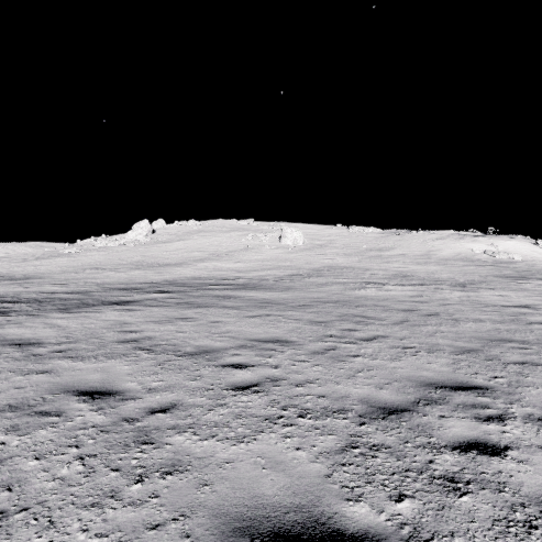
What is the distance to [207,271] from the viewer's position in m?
30.0

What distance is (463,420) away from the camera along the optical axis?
14.8 feet

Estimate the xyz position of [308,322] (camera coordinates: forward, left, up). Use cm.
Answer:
(1056, -115, -156)

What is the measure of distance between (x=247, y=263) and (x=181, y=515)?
102 feet

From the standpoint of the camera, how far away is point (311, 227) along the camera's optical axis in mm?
56026

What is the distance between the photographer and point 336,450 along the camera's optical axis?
3.85 metres

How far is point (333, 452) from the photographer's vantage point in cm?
381

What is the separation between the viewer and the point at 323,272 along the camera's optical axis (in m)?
26.9

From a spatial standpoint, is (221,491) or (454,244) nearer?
(221,491)

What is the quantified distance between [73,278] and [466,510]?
29.5m

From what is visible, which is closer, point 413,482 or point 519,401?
point 413,482

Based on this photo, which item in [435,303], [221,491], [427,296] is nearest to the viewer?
[221,491]

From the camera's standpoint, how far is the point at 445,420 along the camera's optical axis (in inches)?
177

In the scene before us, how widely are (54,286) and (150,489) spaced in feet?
74.4

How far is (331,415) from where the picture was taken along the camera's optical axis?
15.4 ft

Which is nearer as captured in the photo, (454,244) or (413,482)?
(413,482)

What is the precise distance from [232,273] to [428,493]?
2518cm

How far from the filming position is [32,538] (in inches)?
107

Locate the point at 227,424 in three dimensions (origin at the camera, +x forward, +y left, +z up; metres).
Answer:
(4.44, 0.54, -1.92)

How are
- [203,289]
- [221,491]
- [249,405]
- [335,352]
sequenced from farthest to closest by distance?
[203,289] → [335,352] → [249,405] → [221,491]

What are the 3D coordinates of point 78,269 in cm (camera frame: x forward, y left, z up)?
(3342, 1777, 10)

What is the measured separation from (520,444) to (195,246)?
4219 cm

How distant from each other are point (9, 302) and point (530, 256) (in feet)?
137
